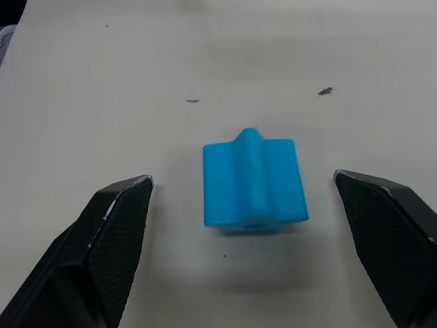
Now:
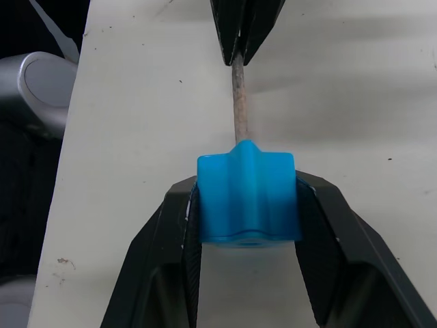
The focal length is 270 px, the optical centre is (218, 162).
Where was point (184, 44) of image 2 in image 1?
out of view
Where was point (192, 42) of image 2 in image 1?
out of view
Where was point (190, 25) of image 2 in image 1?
out of view
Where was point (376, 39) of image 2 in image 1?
out of view
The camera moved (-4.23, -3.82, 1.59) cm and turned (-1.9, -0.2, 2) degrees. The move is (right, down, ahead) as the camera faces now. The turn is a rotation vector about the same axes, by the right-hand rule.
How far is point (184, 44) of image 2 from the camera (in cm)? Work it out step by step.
In image 1: out of view, so can't triangulate
Estimated depth: about 12.9 cm
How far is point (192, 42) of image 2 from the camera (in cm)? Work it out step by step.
In image 1: out of view, so can't triangulate
Estimated depth: about 12.9 cm
